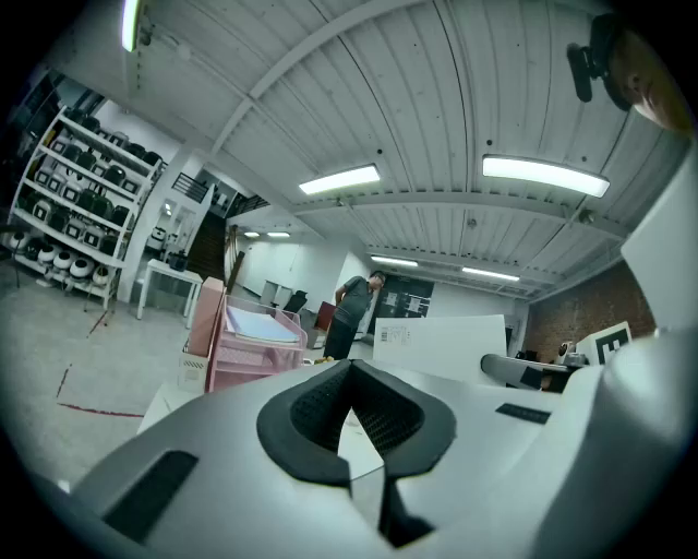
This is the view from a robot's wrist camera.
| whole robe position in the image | whole robe not found |
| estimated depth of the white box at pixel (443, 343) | 0.7 feet |
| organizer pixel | (256, 343) |
